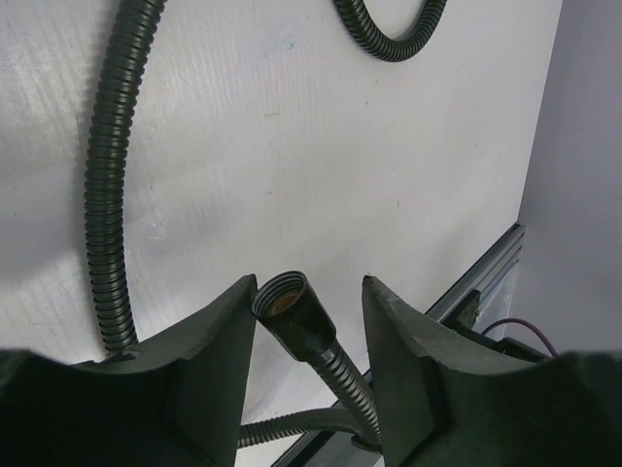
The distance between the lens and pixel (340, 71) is 23 cm.
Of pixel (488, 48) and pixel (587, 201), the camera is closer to pixel (488, 48).
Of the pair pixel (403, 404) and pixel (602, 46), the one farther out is pixel (602, 46).
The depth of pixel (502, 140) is 47 cm.
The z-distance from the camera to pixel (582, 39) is 52 cm.
